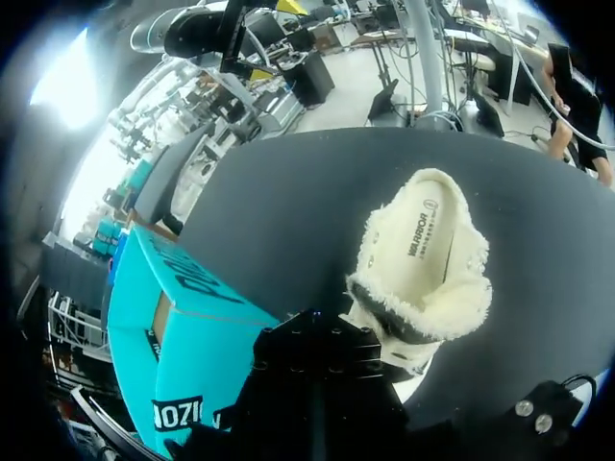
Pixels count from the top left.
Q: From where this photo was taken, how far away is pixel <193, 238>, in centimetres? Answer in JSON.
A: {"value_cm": 43.5}
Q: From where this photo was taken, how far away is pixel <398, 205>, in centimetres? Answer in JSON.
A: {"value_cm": 18.9}
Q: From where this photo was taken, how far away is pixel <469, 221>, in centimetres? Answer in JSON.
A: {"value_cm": 14.5}
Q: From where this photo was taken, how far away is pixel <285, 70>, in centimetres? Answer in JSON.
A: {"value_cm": 145.7}
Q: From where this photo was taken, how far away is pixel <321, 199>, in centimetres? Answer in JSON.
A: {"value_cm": 30.9}
